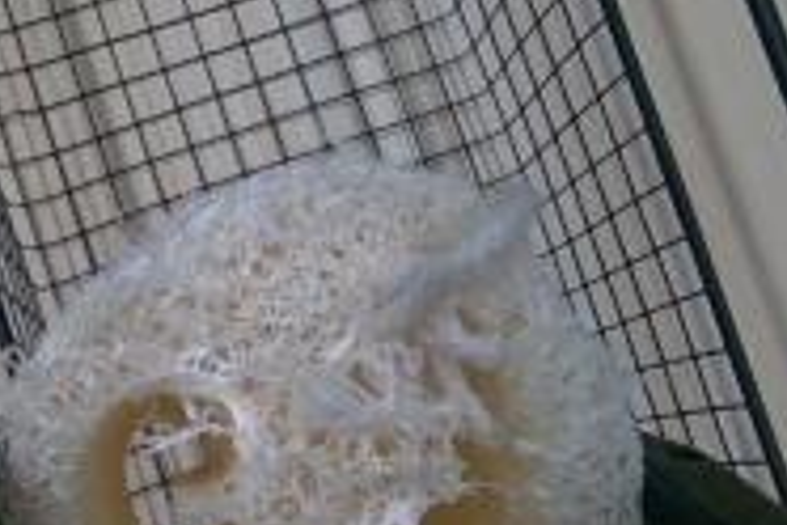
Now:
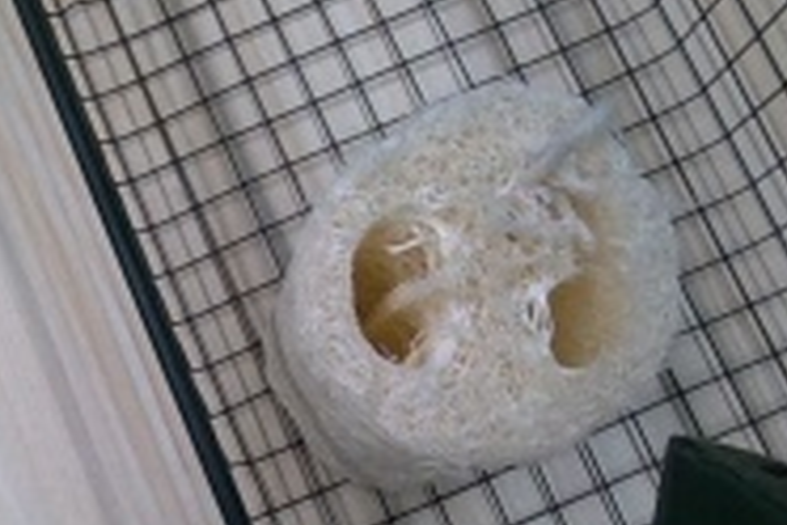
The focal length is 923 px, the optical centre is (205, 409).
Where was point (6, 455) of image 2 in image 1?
out of view
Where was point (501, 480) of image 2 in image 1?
out of view
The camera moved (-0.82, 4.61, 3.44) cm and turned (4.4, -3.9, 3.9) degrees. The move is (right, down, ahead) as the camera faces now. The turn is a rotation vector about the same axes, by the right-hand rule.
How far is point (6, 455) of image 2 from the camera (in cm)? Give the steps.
Same point in image 1: out of view, so can't triangulate
Estimated depth ≈ 23.4 cm
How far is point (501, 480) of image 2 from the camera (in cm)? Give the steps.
Same point in image 1: out of view, so can't triangulate
Estimated depth ≈ 22.4 cm
